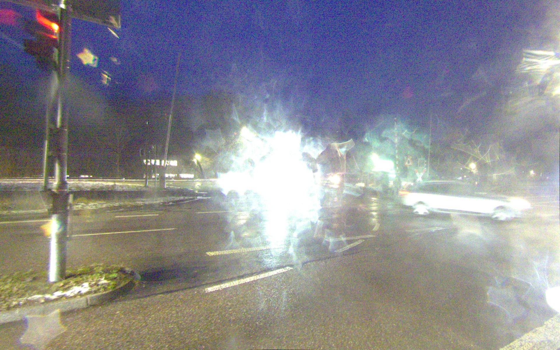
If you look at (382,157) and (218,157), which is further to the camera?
(218,157)

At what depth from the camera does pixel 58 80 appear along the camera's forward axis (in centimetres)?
348

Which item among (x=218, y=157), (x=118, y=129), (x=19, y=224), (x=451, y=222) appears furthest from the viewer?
(x=218, y=157)

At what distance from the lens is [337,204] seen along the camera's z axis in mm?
15556

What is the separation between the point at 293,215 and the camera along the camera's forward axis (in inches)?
421

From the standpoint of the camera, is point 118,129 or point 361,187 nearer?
point 361,187

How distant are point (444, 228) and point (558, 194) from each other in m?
8.41

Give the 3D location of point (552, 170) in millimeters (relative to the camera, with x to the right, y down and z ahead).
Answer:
(14161, -353, 15055)

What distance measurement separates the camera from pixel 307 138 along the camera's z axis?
61434 mm

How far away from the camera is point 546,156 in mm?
15073

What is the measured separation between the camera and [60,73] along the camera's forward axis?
357 cm

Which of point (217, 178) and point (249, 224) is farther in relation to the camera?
point (217, 178)

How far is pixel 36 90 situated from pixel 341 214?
10075mm

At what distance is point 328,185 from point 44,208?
118ft

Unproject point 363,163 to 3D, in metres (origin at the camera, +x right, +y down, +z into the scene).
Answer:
(12.67, -2.01, 44.49)

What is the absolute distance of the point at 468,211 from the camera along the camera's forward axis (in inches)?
444

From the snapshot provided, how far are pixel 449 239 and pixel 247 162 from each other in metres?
34.4

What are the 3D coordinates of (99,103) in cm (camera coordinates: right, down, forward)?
(-2665, -1036, 4192)

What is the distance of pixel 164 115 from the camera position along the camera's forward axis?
25.2 meters

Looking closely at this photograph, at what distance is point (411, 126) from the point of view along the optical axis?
2072cm

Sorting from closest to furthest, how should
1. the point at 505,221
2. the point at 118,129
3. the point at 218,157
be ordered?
the point at 505,221 → the point at 118,129 → the point at 218,157

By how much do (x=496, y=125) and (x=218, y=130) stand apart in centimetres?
4177

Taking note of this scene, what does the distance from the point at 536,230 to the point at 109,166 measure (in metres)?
51.1
